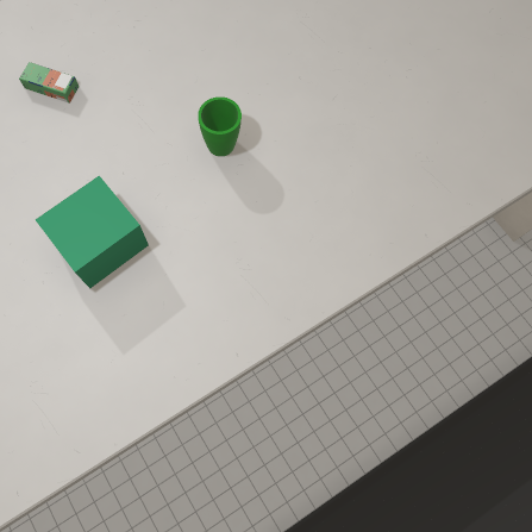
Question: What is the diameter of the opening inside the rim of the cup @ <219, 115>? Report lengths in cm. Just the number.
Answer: 3.8

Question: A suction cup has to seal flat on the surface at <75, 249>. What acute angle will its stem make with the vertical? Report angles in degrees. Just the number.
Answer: 0

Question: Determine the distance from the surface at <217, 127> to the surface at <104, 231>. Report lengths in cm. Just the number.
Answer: 18.2

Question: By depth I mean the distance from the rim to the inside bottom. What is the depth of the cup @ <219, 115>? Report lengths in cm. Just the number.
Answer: 5.3

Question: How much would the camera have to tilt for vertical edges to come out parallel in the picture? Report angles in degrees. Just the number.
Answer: 72

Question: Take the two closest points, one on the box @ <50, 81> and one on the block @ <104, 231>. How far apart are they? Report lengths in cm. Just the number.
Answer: 13.6

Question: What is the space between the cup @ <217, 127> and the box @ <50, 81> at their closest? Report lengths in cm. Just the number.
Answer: 16.4

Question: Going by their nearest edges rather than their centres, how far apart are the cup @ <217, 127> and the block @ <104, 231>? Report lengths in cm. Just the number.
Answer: 11.3

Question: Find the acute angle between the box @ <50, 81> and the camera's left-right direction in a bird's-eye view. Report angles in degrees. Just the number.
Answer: 19

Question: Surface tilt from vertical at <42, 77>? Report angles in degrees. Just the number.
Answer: 89

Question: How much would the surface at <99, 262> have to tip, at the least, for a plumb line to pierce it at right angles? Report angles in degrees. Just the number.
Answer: 89

